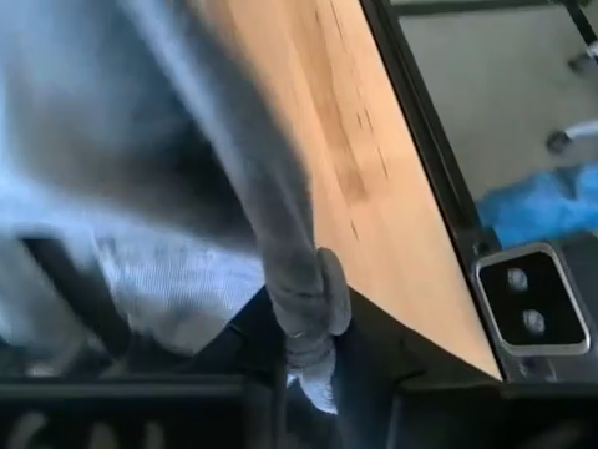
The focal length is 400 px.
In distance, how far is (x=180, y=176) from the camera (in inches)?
6.47

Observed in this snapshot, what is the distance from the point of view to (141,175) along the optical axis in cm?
16.2

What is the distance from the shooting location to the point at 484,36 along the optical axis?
4.906ft

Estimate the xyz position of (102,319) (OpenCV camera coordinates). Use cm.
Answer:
(-7.4, 3.6, 14.8)

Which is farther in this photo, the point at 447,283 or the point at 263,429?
the point at 447,283

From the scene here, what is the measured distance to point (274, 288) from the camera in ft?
0.275

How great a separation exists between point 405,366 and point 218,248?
0.339 ft

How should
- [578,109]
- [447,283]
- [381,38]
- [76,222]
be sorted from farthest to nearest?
[578,109] → [381,38] → [447,283] → [76,222]

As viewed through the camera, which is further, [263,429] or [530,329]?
[530,329]

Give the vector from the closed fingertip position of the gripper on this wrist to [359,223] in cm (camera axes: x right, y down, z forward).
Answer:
(2.7, -2.0, 9.9)

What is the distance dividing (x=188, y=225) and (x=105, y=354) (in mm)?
57

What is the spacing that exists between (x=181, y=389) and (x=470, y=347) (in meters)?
0.197

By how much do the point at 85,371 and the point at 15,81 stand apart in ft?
0.404

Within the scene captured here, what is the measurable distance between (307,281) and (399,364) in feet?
0.089

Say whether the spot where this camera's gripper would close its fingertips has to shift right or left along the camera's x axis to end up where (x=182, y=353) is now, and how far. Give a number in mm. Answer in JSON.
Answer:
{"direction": "left", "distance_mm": 48}

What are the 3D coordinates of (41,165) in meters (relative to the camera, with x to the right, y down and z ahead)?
(-0.101, -0.023, 0.152)

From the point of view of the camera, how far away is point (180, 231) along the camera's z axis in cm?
15.2

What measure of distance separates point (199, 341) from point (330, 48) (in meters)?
0.181

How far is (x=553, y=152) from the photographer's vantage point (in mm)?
1384

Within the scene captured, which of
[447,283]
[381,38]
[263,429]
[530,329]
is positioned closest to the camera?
[263,429]

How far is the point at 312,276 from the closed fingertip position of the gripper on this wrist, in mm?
26

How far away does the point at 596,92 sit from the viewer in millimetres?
1529

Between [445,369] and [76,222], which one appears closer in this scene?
[445,369]

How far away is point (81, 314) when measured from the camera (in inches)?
5.78

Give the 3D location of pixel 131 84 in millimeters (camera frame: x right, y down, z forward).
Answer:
(-71, -59, 167)

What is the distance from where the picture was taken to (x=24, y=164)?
0.150m

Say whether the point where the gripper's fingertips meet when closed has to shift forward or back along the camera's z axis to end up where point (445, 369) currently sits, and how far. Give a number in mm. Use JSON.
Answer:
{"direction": "back", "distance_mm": 48}
